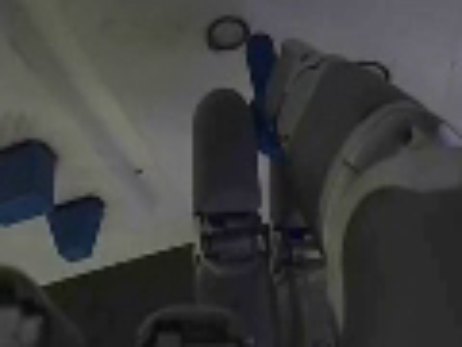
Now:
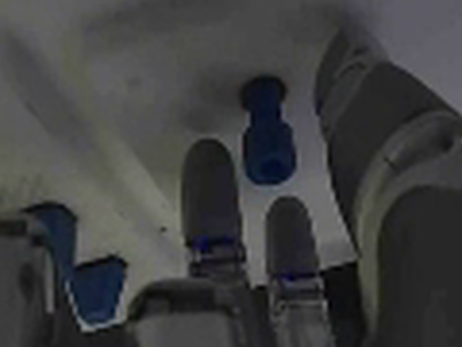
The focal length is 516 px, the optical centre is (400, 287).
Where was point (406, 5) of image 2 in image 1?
out of view
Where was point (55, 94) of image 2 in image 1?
[38, 36]
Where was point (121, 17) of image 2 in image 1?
out of view
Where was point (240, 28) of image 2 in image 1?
out of view
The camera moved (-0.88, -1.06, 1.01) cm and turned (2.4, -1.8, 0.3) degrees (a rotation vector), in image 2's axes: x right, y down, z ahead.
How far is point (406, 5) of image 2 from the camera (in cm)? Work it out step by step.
In image 1: out of view, so can't triangulate
Estimated depth ≈ 11.5 cm
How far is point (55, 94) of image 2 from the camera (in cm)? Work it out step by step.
In image 1: (38, 36)
Lens distortion: too large to triangulate
Estimated depth ≈ 10.8 cm
